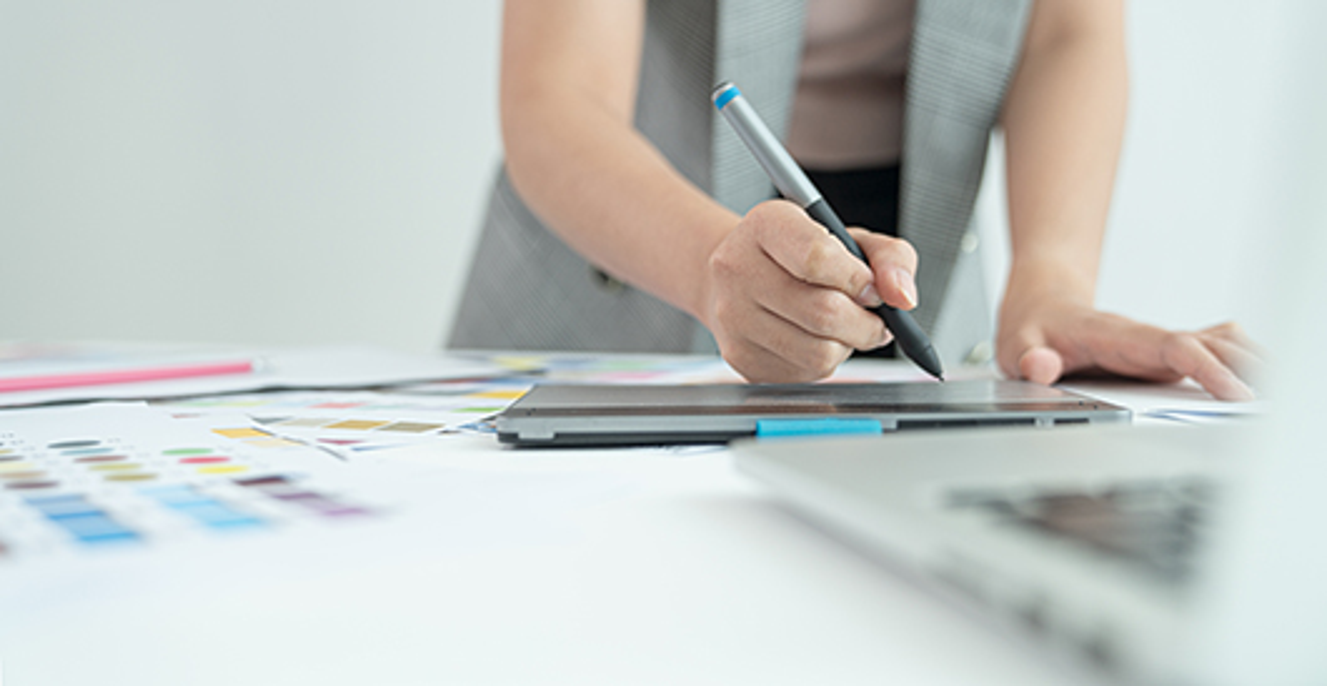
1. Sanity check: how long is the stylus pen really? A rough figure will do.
14 cm
